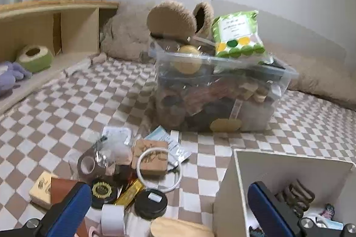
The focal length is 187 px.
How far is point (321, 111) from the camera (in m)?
0.667
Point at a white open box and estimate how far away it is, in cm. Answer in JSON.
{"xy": [231, 195], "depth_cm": 20.1}
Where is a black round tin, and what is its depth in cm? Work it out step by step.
Position in the image: (151, 204)
Edges: (134, 199), (166, 209)
Span in the image = sqrt((166 - 134)^2 + (209 - 199)^2) = 34 px
Physical span: about 5.0 cm
Depth = focal length * physical span / span in the image = 187 * 5.0 / 34 = 27.5 cm
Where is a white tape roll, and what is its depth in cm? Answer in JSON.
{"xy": [112, 221], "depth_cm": 20.4}
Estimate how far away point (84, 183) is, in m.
0.101
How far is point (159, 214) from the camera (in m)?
0.259
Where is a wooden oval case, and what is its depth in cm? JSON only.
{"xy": [182, 236], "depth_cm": 21.5}
